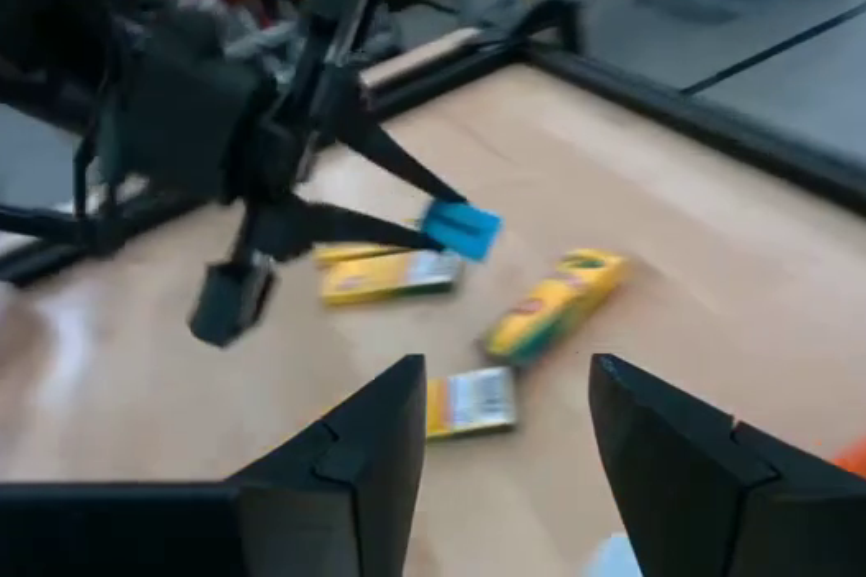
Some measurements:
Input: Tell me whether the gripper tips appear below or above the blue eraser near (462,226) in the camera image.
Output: In the camera image, the gripper tips are below the blue eraser near (462,226).
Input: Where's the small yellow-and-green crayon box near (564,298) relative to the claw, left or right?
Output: Pretty sure it's right.
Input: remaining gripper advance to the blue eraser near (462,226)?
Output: Estimated 0.143 meters.
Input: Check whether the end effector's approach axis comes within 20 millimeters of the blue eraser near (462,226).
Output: yes
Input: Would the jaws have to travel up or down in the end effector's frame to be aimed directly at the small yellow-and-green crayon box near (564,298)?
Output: It's down in the gripper's frame.
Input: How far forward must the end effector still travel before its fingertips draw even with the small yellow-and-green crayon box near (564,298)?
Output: Still 0.179 meters.
